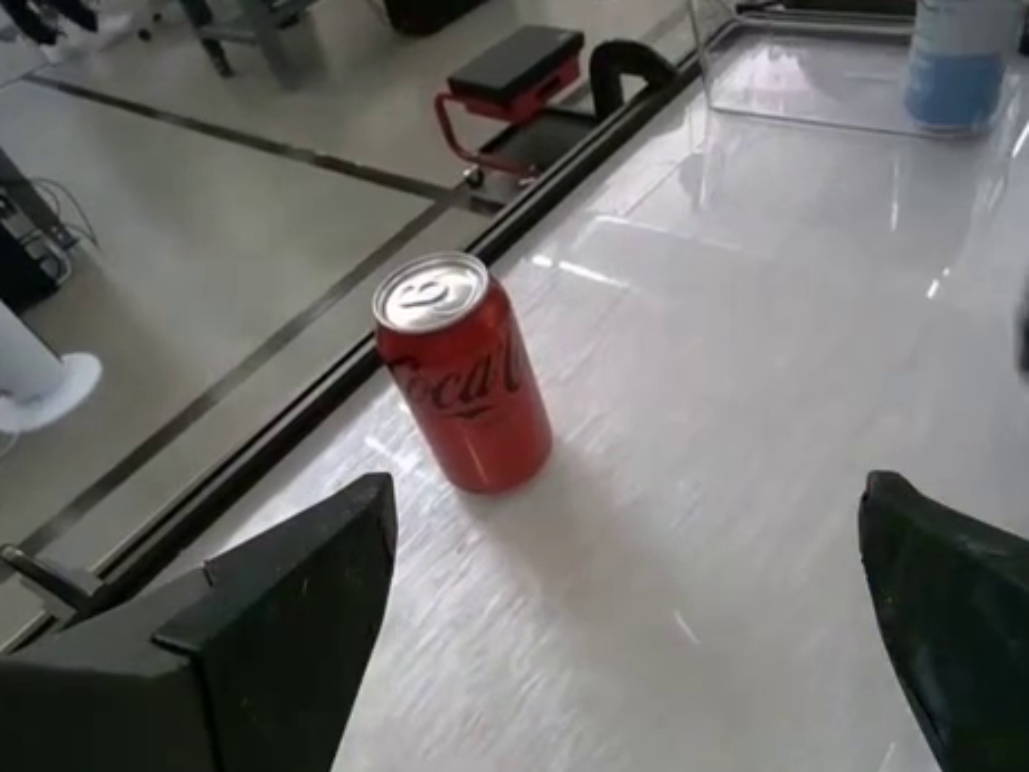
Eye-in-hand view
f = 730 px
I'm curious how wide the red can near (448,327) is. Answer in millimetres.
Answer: 59 mm
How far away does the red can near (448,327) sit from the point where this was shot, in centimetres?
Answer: 31.6 cm
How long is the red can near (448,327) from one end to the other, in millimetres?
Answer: 129 mm
